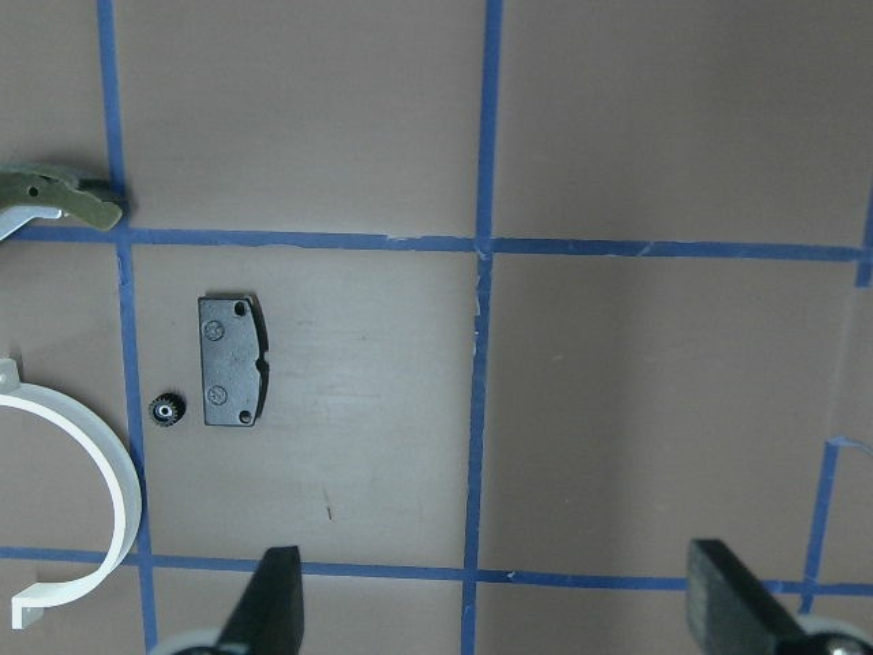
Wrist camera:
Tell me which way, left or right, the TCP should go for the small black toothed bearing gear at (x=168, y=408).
That's left.

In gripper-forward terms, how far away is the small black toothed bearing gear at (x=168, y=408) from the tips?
About 27.0 cm, forward only.

